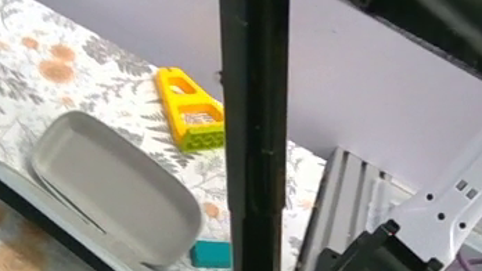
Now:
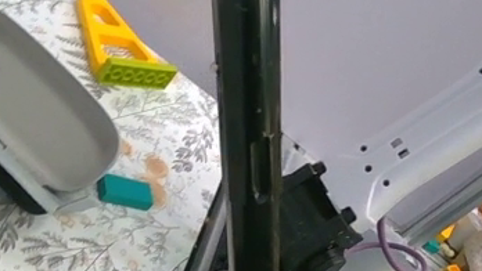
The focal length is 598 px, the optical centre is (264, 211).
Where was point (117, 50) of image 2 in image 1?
[196, 116]
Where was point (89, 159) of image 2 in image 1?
[178, 231]
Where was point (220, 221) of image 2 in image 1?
[310, 266]
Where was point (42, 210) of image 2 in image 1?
out of view
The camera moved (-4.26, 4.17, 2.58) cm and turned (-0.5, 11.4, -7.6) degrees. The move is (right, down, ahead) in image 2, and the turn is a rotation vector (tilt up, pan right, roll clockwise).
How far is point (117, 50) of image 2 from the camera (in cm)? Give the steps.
Match in image 1: (196, 116)
Lens distortion: small
Without the rotation = (196, 116) rotated by (0.5, -11.4, 7.6) degrees = (86, 90)
Disparity in y = 90 − 50 = 40 px
Pixels from centre = 90 − 211 = -121 px
Depth = (focal length × move down − pixels from centre × move ahead) ÷ disparity = (598 × 4.17 − (-121) × 2.58) ÷ 40 = (2493.66 − (-312.18)) ÷ 40 = 2805.84 ÷ 40 = 70.1 cm
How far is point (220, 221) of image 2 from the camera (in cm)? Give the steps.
Match in image 1: (310, 266)
Lens distortion: small
Without the rotation = (310, 266) rotated by (0.5, -11.4, 7.6) degrees = (184, 259)
Disparity in y = 259 − 221 = 38 px
Pixels from centre = 259 − 211 = 48 px
Depth = (focal length × move down − pixels from centre × move ahead) ÷ disparity = (598 × 4.17 − 48 × 2.58) ÷ 38 = (2493.66 − 123.84) ÷ 38 = 2369.82 ÷ 38 = 62.4 cm
